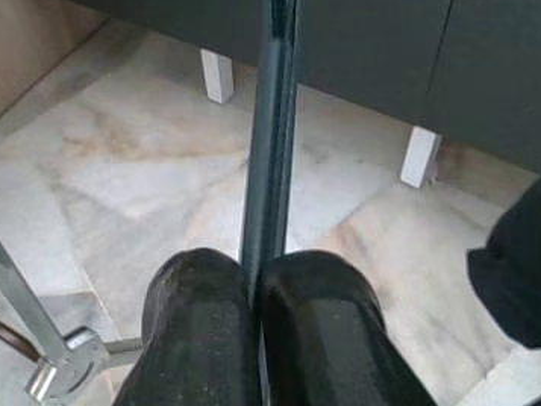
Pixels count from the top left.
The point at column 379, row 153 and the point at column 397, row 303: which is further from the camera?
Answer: That's the point at column 379, row 153.
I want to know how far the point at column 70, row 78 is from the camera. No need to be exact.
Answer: I'd say 118 centimetres.
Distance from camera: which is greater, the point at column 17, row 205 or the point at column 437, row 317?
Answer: The point at column 17, row 205, by depth.
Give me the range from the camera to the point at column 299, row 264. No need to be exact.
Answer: Looks like 9 centimetres.
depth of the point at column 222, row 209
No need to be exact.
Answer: 98 centimetres, roughly.
